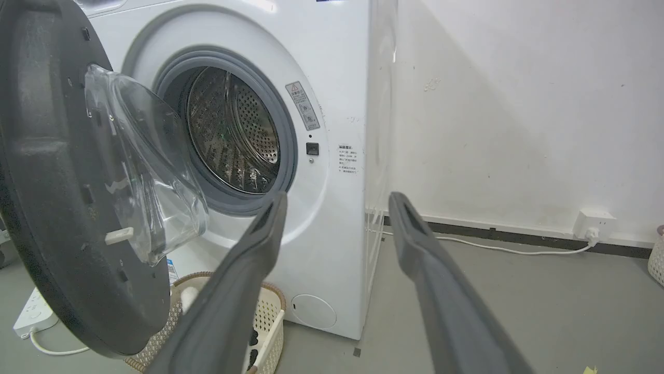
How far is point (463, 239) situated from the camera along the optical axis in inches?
38.43

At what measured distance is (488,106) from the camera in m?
0.787

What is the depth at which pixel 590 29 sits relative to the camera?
2.073ft

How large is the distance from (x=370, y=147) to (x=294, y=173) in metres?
0.153

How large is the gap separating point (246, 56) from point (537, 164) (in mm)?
903

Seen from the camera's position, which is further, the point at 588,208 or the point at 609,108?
the point at 588,208

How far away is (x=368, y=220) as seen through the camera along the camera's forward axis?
0.508 meters

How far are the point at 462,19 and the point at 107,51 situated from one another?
2.883 ft

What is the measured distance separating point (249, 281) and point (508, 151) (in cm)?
97.1

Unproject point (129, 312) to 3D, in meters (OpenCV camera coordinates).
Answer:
(-0.213, 0.112, 0.259)

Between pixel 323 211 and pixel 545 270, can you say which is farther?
pixel 545 270

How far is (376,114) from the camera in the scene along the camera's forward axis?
469mm

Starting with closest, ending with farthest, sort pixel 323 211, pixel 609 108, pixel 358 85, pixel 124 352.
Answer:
pixel 124 352
pixel 358 85
pixel 323 211
pixel 609 108

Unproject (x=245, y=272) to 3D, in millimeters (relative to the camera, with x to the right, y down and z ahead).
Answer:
(-29, 22, 84)

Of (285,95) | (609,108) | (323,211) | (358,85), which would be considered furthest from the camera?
(609,108)

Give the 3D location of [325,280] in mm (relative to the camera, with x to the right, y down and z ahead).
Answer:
(-18, 162, 559)

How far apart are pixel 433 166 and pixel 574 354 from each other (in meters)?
0.637

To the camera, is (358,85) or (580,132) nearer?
(358,85)

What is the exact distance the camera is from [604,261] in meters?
0.838

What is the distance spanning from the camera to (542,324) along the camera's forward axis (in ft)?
2.151

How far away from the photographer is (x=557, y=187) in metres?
0.824

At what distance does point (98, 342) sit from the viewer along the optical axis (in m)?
0.238

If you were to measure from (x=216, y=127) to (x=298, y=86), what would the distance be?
28.9 centimetres
